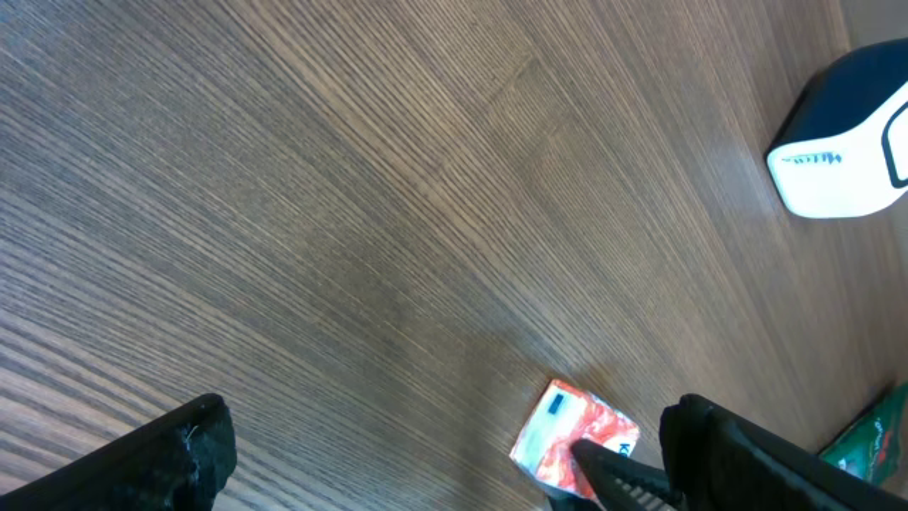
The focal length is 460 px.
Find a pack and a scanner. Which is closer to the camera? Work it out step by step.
Pack: pixel (556, 425), depth ≈ 27.3 cm
Scanner: pixel (844, 135), depth ≈ 31.0 cm
Compare the depths: 27.3 < 31.0
Closer to the camera: pack
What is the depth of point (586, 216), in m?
0.270
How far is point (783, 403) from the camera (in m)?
0.450
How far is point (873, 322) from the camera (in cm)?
53.7
